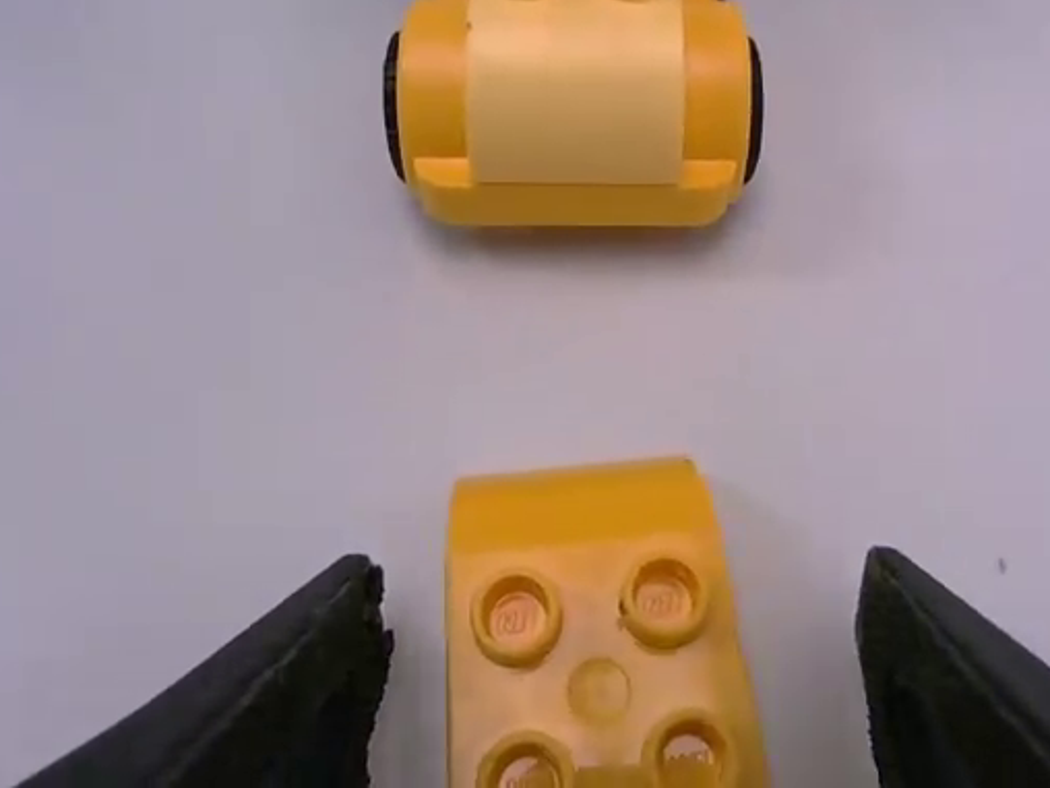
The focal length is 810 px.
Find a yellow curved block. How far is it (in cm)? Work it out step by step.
Location: (598, 673)
Endpoints: (447, 627), (734, 623)
Apparent size = √((734 − 447)² + (627 − 623)²) = 287 px
Physical size ≈ 3.1 cm
Depth = focal length × physical size / apparent size = 810 × 3.1 / 287 = 8.7 cm
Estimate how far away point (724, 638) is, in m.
0.087
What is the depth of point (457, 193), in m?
0.125
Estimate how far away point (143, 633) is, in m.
0.105
